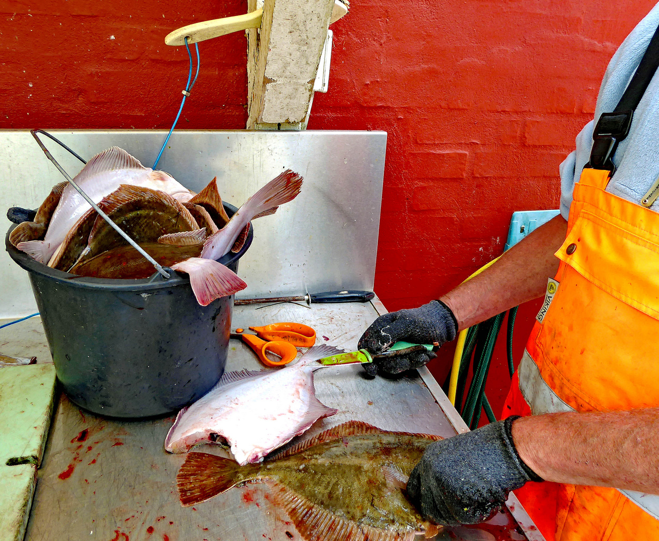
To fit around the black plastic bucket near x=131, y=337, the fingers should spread 0.287 meters.
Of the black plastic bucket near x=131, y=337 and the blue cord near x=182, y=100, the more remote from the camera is the blue cord.
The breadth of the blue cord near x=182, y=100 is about 0.004 meters.
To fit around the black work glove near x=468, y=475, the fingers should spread 0.101 meters.
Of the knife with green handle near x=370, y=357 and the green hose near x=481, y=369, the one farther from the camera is the green hose.
